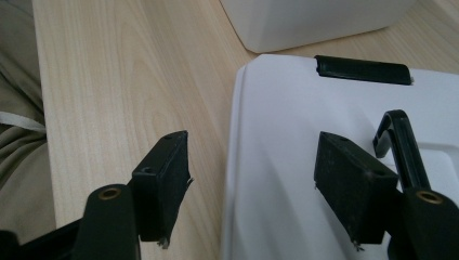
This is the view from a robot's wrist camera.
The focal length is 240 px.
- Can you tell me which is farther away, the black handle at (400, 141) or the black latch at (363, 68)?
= black latch
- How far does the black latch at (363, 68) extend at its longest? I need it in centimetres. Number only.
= 6.6
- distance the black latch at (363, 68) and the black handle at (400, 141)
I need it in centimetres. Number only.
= 8.1
